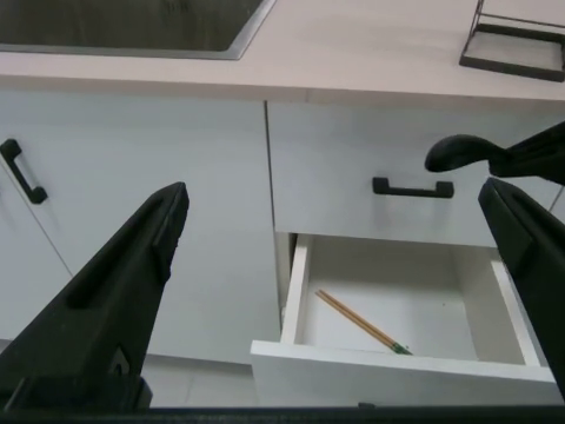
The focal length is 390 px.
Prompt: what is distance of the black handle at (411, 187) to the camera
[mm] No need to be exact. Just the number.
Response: 481

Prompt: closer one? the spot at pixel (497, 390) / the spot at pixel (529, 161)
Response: spot at pixel (529, 161)

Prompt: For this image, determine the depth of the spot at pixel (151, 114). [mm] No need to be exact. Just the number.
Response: 466

